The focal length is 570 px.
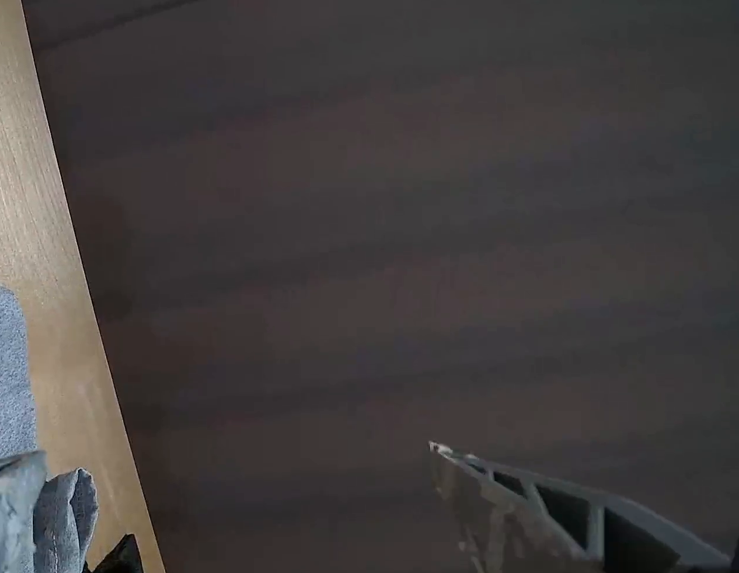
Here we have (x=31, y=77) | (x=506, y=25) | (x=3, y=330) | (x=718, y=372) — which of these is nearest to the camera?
(x=3, y=330)

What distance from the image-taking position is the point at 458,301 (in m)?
0.928

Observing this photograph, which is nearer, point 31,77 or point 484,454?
point 31,77

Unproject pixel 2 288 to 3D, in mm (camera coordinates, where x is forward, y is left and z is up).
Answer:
(278, 198, 0)

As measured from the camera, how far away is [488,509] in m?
0.096

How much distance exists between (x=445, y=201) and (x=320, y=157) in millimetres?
201

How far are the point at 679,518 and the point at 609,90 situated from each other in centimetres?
72.1

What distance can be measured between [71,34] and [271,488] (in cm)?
85.4

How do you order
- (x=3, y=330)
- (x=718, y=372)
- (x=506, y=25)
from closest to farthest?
(x=3, y=330) < (x=506, y=25) < (x=718, y=372)

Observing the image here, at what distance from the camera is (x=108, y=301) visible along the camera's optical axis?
93.3 cm

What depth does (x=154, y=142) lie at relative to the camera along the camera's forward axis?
875 millimetres

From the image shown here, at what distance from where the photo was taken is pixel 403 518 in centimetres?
99.9

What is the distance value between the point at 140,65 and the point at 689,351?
38.67 inches

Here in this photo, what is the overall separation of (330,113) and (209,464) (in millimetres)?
644

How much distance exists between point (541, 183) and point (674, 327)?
31.4cm

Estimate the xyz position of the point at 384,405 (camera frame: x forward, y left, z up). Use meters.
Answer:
(0.961, -0.032, -0.197)

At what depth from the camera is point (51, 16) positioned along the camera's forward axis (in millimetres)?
827

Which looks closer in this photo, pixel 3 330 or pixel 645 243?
pixel 3 330

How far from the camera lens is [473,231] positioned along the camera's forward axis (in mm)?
908

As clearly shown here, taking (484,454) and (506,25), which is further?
(484,454)

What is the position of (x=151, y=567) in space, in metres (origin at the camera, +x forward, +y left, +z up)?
(0.424, 0.171, -0.230)

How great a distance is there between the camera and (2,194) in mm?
312

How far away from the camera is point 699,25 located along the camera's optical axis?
2.769 ft
